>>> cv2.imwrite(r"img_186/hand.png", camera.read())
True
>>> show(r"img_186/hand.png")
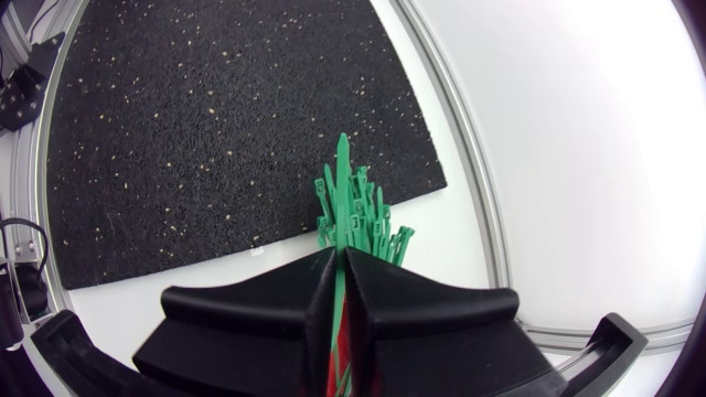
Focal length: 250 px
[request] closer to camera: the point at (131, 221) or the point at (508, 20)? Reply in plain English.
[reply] The point at (131, 221), by the look of it.
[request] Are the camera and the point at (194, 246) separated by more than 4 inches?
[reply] yes
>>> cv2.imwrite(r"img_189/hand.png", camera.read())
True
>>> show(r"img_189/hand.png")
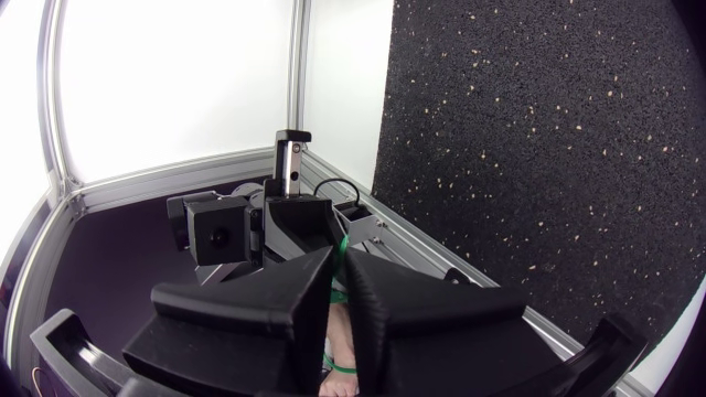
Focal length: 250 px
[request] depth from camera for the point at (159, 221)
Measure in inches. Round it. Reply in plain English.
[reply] About 69 inches from the camera.
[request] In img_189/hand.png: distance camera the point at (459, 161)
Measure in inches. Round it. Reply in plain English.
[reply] It's 13 inches away.
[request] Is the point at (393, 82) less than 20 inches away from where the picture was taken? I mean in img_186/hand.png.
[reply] yes
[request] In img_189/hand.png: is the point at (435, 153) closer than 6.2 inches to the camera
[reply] no
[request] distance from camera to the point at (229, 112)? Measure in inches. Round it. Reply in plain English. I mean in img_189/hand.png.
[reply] Roughly 25 inches from the viewpoint.
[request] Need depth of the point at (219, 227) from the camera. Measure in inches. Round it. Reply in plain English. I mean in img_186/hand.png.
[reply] Roughly 9 inches.
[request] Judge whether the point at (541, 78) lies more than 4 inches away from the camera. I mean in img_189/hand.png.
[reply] yes
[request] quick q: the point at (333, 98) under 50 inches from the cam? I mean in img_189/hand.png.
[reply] yes
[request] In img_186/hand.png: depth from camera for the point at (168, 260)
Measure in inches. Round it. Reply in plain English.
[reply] Somewhere near 8 inches.
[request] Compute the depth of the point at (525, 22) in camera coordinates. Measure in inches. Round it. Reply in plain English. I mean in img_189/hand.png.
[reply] Close to 7 inches.
